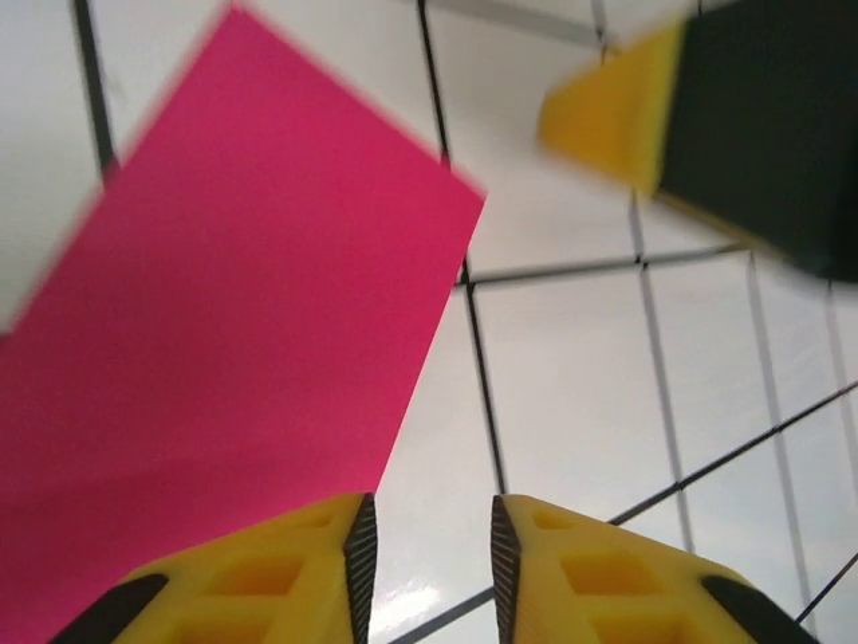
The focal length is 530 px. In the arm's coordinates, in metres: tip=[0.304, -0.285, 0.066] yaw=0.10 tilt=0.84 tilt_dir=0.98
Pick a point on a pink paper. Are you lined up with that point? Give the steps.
Pink paper: pixel (209, 368)
Spot straight below the gripper: (306, 480)
Gap right in the picture ≈ -0.026 m
Gap up in the picture ≈ 0.029 m
Picture right, in the arm's axes = (cos(yaw), sin(yaw)) = (cos(0.10), sin(0.10)) = (0.995, 0.100)
Picture up, in the arm's axes = (-sin(yaw), cos(yaw)) = (-0.100, 0.995)
Move = gap right * picture right + gap up * picture up = -0.026 * (0.995, 0.100) + 0.029 * (-0.100, 0.995) = (-0.029, 0.026) m
Target = tip + move = (0.304, -0.285) + (-0.029, 0.026) = (0.275, -0.259) m
Length of the move = sqrt((-0.029)^2 + 0.026^2) = 0.039 m
Lined up (within 0.02 m)? 0.039 >= 0.02, so no
